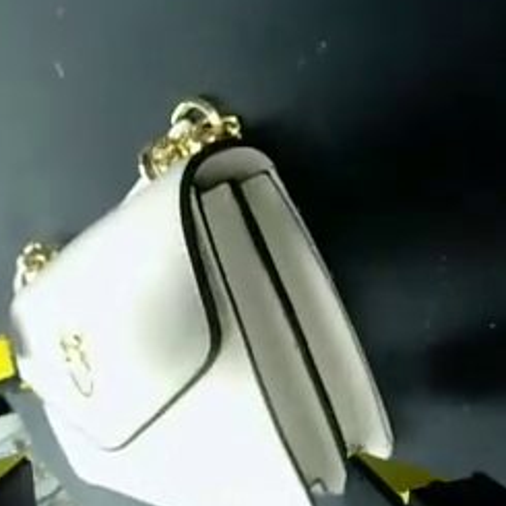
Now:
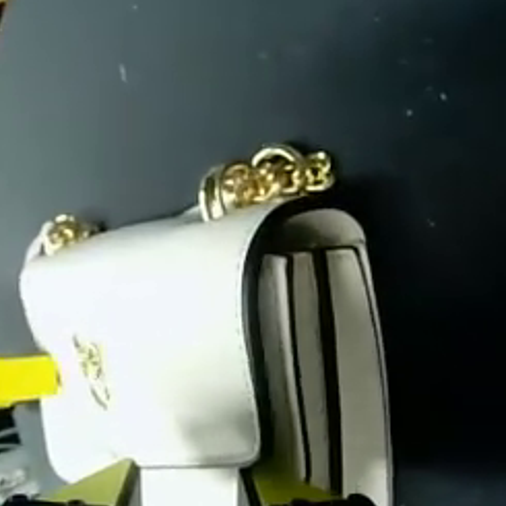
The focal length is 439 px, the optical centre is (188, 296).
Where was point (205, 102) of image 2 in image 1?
[132, 85]
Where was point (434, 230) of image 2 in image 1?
[335, 152]
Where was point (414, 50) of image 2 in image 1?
[293, 13]
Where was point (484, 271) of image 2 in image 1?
[381, 175]
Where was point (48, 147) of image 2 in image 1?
out of view
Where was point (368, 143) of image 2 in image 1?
[270, 94]
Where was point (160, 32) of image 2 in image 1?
[81, 31]
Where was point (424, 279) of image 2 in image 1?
[336, 192]
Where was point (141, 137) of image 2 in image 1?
[83, 125]
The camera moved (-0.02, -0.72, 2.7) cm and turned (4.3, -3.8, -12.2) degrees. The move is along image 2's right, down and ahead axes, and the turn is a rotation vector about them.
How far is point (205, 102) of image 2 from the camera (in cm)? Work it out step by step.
Match in image 1: (132, 85)
Lens distortion: too large to triangulate
Depth ~ 15.2 cm
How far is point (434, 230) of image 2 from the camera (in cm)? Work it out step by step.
Match in image 1: (335, 152)
Lens distortion: too large to triangulate
Depth ~ 9.3 cm
